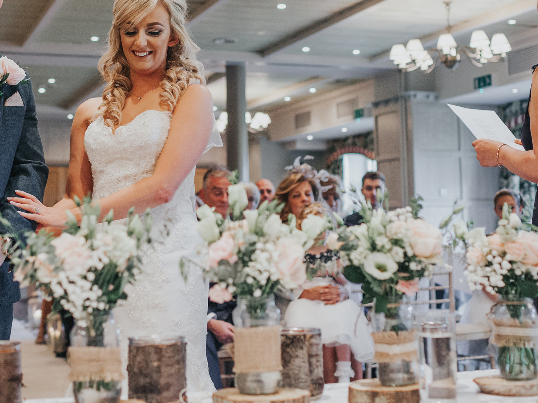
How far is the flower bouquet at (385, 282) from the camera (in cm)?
162.6
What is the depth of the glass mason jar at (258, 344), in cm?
153.5
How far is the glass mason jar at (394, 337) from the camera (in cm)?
163.3
